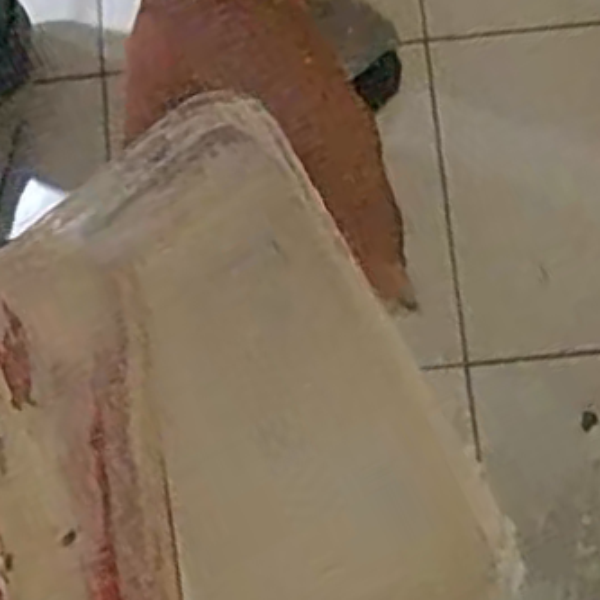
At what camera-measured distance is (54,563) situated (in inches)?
11.45

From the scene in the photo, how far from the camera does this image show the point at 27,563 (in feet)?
0.935

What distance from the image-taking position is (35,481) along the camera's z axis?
0.971 feet

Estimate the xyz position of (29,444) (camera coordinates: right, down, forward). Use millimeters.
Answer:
(-74, 39, 299)

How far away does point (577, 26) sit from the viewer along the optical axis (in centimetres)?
100.6

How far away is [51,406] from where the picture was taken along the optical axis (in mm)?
309

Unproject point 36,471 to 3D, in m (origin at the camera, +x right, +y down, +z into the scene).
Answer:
(-0.072, 0.047, 0.297)

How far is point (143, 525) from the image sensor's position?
0.318 metres

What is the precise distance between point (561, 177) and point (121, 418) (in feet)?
2.390

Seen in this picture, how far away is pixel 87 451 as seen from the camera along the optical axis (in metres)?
0.313

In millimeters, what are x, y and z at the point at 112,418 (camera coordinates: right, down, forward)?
(-56, 35, 325)

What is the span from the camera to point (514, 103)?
99.2 centimetres

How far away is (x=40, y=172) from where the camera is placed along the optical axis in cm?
96.2

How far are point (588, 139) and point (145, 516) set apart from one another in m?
0.765

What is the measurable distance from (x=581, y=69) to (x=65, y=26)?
0.479 m

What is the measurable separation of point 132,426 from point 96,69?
0.743m

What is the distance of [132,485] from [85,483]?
17mm
